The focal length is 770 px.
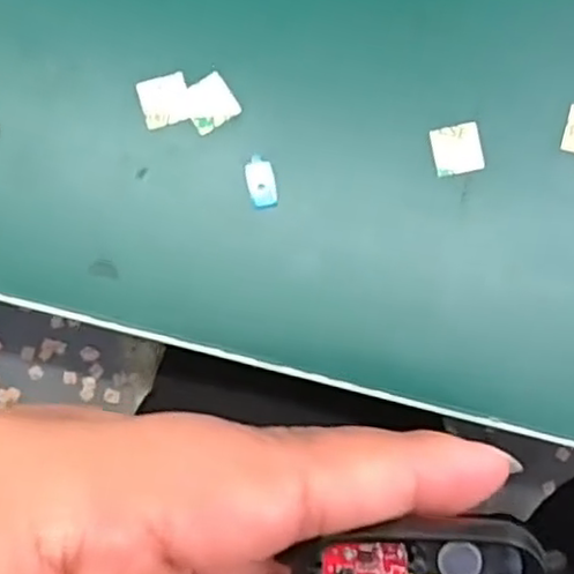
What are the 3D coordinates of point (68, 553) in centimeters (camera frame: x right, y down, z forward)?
(-2.9, 3.6, 10.5)

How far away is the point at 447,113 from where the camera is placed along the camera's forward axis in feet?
0.82

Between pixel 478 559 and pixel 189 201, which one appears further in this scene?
pixel 189 201

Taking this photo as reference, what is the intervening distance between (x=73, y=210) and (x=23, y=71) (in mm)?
49

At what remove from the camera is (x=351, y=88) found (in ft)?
0.82

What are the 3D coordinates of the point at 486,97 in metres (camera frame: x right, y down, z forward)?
(0.065, -0.061, 0.249)

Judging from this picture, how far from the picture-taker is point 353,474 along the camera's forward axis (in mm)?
122

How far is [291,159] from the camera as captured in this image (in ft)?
0.82

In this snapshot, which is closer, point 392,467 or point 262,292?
point 392,467

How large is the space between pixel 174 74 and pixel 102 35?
0.089ft

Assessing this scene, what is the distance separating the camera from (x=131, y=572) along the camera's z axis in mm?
109

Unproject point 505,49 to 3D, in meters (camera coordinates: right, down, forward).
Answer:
(0.071, -0.077, 0.250)

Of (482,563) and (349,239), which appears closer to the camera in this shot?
(482,563)

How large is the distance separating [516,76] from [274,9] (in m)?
0.08

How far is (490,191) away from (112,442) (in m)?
0.17

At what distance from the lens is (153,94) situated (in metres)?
0.26

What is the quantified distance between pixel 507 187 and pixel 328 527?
15.9 centimetres

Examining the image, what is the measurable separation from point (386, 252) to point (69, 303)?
0.10 meters

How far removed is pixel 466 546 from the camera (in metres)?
0.13

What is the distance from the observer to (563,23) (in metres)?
0.25

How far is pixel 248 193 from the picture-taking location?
253mm
